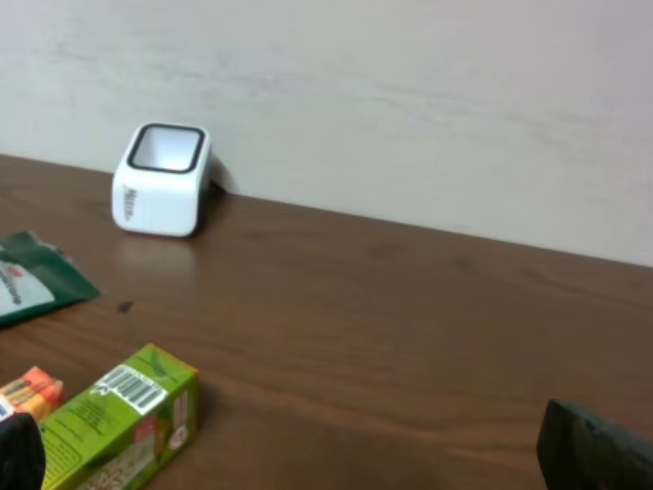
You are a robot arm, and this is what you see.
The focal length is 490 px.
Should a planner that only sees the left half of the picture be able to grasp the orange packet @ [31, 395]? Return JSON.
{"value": "yes"}

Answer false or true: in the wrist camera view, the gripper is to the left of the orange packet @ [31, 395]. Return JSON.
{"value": "false"}

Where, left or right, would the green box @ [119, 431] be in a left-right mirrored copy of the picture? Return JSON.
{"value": "right"}

